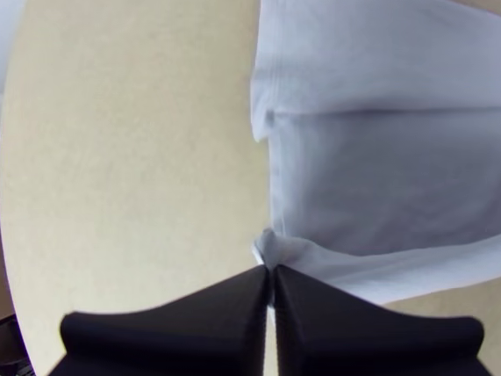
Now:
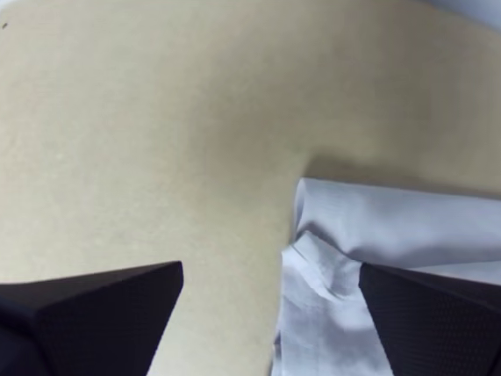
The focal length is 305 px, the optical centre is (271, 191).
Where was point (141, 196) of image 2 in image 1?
[165, 12]
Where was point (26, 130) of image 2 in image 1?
[80, 7]
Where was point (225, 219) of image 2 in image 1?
[221, 11]
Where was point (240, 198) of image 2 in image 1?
[229, 0]
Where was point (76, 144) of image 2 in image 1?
[120, 1]
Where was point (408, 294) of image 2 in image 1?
on the gripper
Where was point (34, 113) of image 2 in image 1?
out of view
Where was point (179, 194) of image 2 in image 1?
[190, 5]
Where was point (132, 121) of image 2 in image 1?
out of view
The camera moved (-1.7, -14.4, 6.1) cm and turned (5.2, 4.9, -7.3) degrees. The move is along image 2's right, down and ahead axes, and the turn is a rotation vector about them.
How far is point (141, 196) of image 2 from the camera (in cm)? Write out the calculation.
In image 1: (165, 12)
Lens distortion: too large to triangulate
Estimated depth ≈ 15.6 cm
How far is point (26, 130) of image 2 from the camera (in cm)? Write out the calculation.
In image 1: (80, 7)
Lens distortion: too large to triangulate
Estimated depth ≈ 15.2 cm
